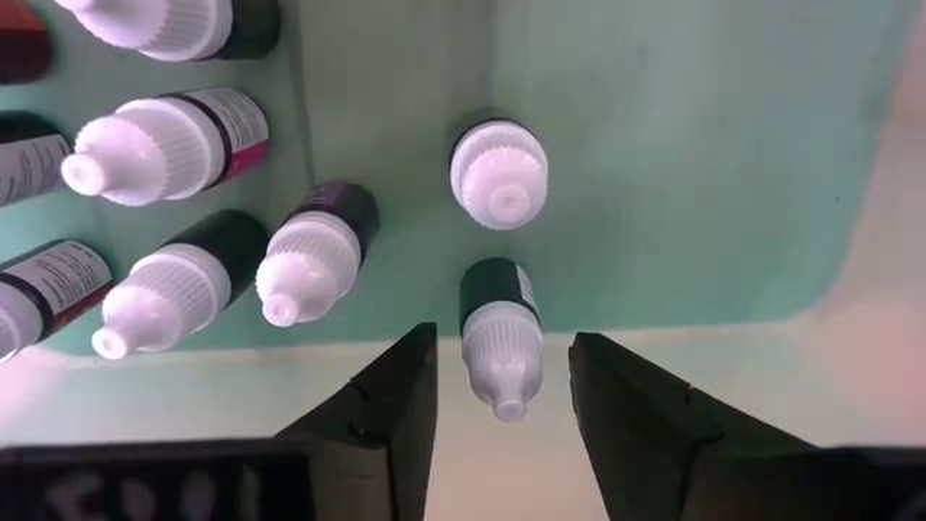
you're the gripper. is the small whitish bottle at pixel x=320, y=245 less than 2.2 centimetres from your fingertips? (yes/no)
No.

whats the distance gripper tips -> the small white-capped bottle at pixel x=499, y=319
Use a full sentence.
From the fingertips, the distance to the small white-capped bottle at pixel x=499, y=319 comes to 1.4 centimetres.

